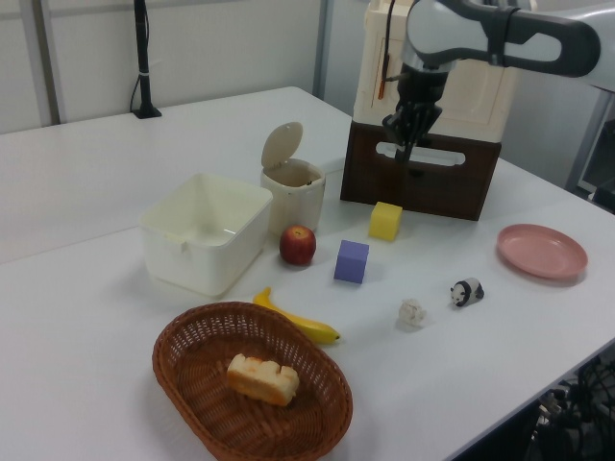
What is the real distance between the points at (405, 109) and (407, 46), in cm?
10.0
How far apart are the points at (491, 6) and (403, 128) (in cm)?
27.9
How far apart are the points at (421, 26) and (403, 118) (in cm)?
22.7
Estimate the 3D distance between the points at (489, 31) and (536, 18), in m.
0.05
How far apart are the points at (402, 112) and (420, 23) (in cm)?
21.7
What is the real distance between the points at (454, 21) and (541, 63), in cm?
12.1
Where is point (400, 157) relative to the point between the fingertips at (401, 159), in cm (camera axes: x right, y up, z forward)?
-0.5, 0.3, -2.1
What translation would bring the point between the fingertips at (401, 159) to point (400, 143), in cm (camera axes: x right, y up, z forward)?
-1.0, 2.1, -5.5
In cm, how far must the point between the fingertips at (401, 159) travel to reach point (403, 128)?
7.0
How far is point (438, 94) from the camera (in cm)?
92.8
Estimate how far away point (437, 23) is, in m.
0.72
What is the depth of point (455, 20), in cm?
71.1
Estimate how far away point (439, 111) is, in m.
1.01
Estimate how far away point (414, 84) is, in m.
0.91
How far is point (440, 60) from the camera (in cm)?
75.6
